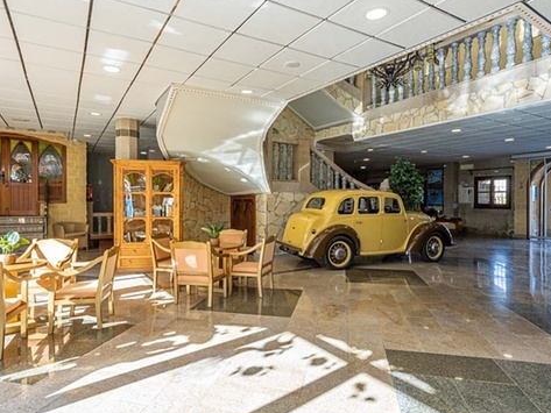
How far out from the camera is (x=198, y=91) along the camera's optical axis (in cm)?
541

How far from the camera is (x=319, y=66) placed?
14.9 ft

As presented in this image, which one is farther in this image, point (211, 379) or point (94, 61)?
point (94, 61)

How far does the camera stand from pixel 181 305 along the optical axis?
14.3 ft

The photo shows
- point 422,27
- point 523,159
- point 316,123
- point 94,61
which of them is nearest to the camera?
point 422,27

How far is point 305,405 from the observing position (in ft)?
7.34

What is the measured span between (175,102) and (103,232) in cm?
697

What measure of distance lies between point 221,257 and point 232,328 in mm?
1731

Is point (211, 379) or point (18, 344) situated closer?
point (211, 379)

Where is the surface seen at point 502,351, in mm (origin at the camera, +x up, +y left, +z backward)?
(-1243, -1930, -3139)

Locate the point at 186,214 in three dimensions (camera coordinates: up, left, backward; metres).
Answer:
(-0.21, 2.30, -9.10)

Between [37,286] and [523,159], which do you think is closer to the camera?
[37,286]

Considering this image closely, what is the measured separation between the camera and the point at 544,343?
11.0 feet

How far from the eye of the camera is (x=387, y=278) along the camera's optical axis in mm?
6064

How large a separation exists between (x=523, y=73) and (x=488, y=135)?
111 inches

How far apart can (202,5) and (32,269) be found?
310 cm

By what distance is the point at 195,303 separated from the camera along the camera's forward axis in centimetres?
447

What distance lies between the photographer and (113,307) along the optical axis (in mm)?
4071

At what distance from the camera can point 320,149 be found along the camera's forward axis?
10.3 meters

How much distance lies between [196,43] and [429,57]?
18.1 feet

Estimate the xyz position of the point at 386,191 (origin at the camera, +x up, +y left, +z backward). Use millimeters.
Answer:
(325, -2373, -7847)

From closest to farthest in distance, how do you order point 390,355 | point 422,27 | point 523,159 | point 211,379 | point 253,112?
point 211,379, point 390,355, point 422,27, point 253,112, point 523,159

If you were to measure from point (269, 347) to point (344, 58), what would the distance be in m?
3.31
